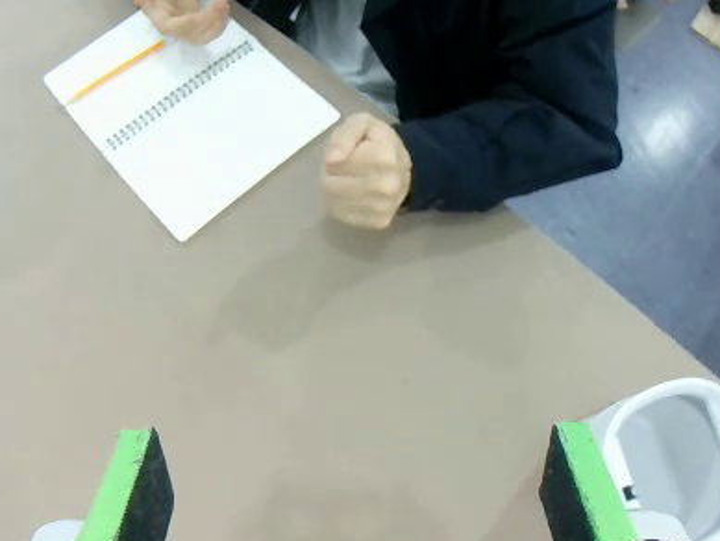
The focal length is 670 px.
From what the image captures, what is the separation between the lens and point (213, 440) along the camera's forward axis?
569mm

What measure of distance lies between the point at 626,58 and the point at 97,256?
1.782 m

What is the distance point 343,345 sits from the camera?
604mm

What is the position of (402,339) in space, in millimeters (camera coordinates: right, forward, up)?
(38, 608, -63)

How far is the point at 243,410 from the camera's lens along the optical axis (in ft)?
1.902

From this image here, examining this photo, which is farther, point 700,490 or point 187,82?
point 187,82

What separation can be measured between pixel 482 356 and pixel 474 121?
214 mm

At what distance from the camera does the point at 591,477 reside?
111mm

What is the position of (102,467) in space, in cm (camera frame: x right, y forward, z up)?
(-23.1, 55.4, -17.3)

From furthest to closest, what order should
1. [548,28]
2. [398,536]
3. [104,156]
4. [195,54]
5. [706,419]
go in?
1. [195,54]
2. [104,156]
3. [548,28]
4. [398,536]
5. [706,419]

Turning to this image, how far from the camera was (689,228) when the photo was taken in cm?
168.3

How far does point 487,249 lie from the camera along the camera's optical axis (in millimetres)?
645

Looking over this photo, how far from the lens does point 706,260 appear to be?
165.1 cm

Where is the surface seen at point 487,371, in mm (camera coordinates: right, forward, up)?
(115, 600, -92)

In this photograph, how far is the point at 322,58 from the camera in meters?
0.916

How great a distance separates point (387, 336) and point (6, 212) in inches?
16.33

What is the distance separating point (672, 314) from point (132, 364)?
1.413 metres

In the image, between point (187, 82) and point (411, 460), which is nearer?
point (411, 460)

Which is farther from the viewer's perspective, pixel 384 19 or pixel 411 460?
pixel 384 19

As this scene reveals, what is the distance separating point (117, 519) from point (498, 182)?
535 millimetres

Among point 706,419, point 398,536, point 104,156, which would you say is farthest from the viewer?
point 104,156

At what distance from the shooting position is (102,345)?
1.951 feet

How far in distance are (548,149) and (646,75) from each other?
1541 millimetres
